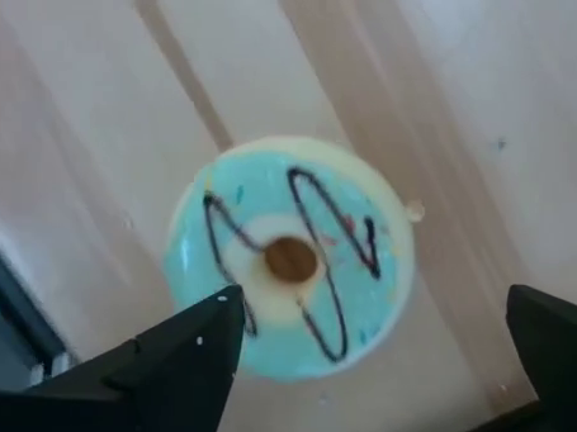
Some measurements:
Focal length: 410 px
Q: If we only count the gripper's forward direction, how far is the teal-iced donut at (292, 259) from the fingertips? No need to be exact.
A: 2 centimetres
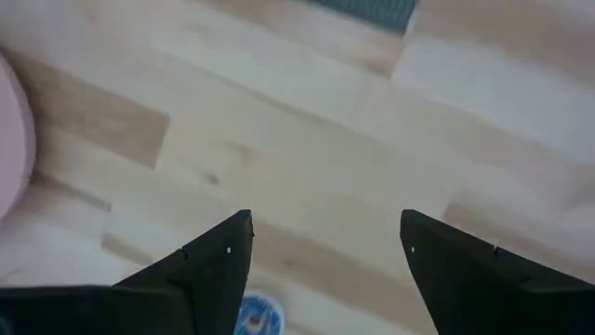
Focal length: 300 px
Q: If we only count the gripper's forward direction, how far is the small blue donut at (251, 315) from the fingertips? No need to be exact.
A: 9 centimetres
